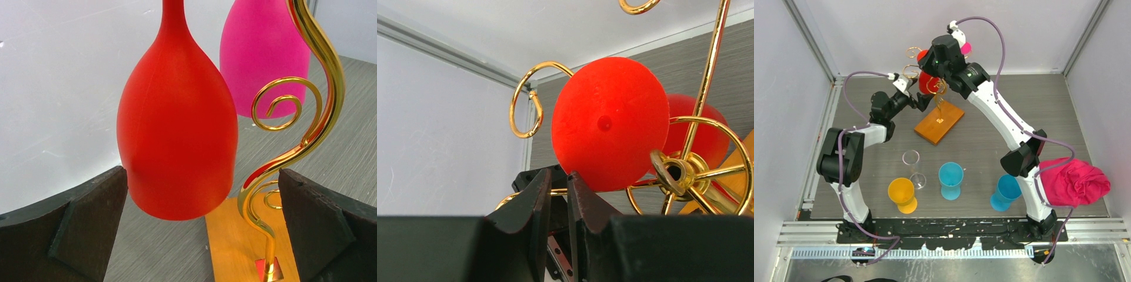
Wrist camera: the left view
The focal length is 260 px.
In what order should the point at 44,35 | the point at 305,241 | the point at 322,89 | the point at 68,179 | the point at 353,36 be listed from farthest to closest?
the point at 353,36 → the point at 322,89 → the point at 68,179 → the point at 44,35 → the point at 305,241

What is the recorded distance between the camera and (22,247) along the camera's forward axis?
68 millimetres

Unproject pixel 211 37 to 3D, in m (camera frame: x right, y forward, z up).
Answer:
(0.046, 0.508, 0.207)

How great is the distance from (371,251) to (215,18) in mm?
508

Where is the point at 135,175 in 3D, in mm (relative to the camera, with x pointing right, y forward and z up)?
(-29, 140, -19)

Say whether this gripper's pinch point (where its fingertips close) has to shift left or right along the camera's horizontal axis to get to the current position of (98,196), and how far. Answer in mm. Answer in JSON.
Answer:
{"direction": "left", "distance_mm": 47}

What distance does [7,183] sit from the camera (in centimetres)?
36.4

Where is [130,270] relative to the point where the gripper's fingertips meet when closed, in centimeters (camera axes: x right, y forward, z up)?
(-8.0, 16.8, -14.2)

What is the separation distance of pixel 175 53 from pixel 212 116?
0.109ft

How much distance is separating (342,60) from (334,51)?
0.674m

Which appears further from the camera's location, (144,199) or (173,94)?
(144,199)

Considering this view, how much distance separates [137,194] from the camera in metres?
0.147

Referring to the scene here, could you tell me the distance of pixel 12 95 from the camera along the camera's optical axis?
1.068 feet

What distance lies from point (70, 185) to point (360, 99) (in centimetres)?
59.0

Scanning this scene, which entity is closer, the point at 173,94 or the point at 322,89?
the point at 173,94

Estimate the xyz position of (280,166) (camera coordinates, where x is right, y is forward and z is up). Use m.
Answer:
(0.057, 0.155, -0.016)

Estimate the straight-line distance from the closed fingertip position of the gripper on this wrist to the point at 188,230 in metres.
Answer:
0.223

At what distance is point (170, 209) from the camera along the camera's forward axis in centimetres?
14.4

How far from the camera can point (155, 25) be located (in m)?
0.413

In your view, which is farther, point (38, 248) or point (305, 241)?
point (305, 241)

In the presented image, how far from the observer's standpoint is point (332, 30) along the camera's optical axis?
0.671m

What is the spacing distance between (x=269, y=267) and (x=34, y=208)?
9.68 inches

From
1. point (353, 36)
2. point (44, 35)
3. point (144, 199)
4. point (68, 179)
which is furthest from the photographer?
point (353, 36)

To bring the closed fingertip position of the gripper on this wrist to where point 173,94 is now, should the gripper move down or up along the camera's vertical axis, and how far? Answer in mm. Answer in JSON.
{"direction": "up", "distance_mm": 40}

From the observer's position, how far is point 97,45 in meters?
0.368

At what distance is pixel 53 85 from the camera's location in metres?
0.352

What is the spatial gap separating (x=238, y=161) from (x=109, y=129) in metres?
0.224
